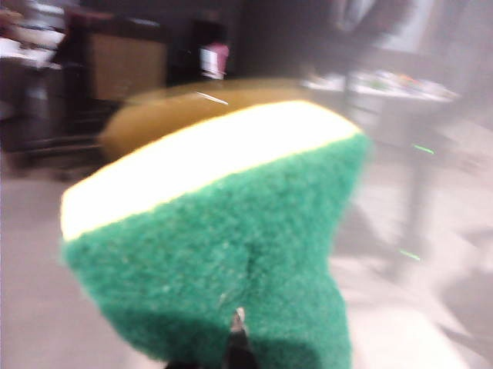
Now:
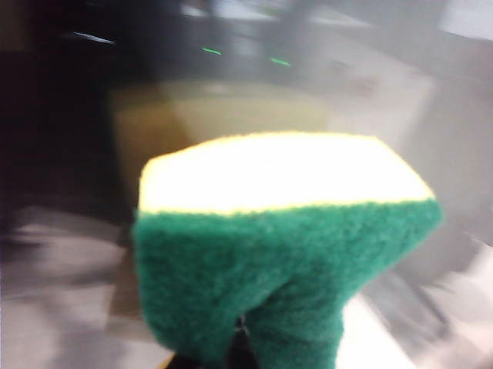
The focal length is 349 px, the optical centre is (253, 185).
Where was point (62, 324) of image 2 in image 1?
hidden
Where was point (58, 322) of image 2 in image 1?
hidden
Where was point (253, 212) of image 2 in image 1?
moved
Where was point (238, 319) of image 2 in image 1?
on the gripper
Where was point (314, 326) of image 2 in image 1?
moved
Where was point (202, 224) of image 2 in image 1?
moved
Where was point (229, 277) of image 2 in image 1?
moved
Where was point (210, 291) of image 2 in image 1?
moved
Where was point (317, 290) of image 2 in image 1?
moved
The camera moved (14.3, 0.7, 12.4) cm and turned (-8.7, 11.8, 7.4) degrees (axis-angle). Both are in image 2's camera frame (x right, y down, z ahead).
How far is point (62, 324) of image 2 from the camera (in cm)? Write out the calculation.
Match in image 1: hidden, so can't triangulate
Depth ≈ 62.0 cm
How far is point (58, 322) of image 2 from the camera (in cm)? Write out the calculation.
Match in image 1: hidden, so can't triangulate
Depth ≈ 62.1 cm
